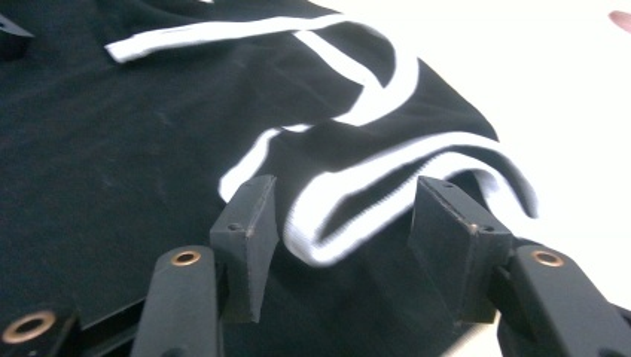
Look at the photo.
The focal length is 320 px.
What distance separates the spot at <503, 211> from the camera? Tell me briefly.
Maybe 15.8cm.
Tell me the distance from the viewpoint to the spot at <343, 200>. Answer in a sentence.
The depth is 13.4cm.
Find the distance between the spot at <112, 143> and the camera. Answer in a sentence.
The depth is 16.2cm.
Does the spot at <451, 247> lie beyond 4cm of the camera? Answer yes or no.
Yes
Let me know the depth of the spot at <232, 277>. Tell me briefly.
Roughly 7.1cm.
